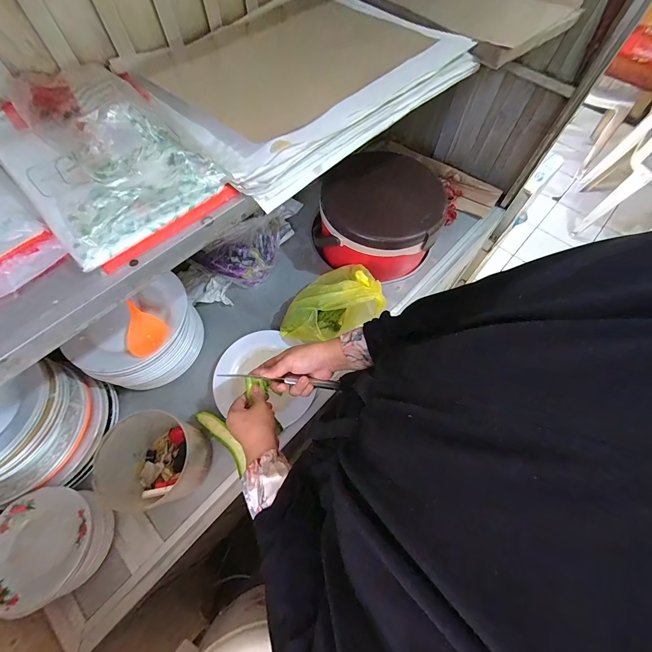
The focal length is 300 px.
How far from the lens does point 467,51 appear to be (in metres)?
0.463

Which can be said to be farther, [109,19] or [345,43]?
[345,43]

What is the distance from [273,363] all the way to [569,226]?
2.002 m

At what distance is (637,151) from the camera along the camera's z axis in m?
1.371

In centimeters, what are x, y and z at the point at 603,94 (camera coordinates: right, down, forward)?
(134.7, -112.6, 146.9)

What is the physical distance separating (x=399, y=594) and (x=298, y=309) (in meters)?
0.545

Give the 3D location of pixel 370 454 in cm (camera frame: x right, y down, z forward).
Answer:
(3.7, 10.6, 25.0)

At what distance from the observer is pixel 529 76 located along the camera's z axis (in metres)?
0.671

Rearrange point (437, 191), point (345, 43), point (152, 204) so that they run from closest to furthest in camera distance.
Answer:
point (152, 204) < point (345, 43) < point (437, 191)

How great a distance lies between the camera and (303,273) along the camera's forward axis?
0.802m

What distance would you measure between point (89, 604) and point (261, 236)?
76.2 centimetres

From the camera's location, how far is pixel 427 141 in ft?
3.240

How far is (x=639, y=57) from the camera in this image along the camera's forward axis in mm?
1170

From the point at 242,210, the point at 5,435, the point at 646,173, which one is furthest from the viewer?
the point at 646,173

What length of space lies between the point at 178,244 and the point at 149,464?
469 millimetres

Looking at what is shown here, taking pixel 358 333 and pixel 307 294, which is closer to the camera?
pixel 358 333

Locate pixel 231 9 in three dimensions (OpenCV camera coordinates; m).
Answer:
(-0.159, -0.529, 0.505)

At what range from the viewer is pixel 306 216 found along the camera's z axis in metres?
0.850

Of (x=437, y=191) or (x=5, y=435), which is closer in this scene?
(x=5, y=435)

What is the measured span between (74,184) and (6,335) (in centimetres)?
17.5

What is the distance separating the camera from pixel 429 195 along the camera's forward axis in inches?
29.01

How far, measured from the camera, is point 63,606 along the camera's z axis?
1.590ft

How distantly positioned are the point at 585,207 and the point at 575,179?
182mm
